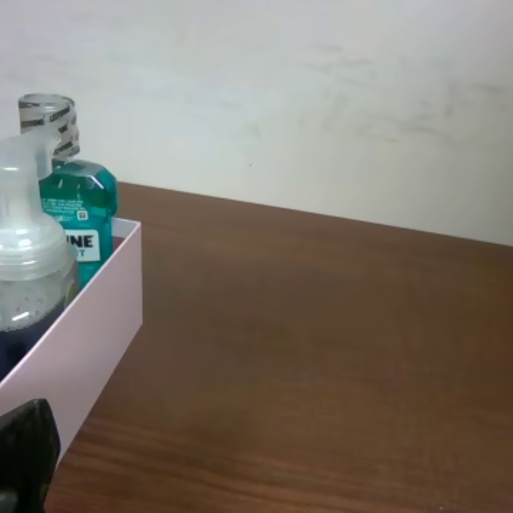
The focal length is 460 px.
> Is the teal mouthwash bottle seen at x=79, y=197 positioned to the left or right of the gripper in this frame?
left
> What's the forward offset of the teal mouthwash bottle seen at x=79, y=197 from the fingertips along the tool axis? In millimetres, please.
207 millimetres
